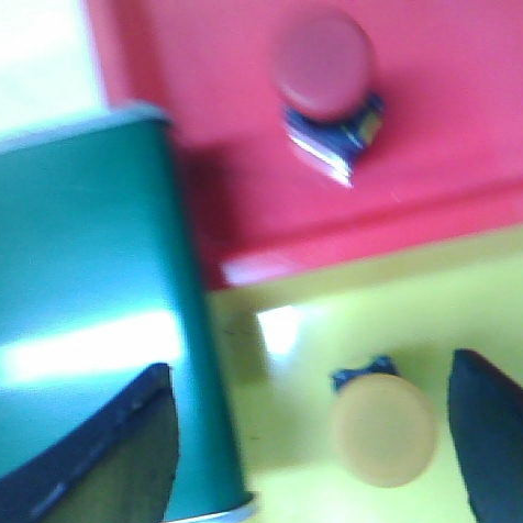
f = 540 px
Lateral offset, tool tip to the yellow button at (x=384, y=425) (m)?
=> Right by 0.024 meters.
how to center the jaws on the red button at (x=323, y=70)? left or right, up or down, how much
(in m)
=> Right by 0.002 meters / up by 0.063 meters.
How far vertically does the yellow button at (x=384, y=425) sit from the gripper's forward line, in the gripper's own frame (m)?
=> Down by 0.053 meters.
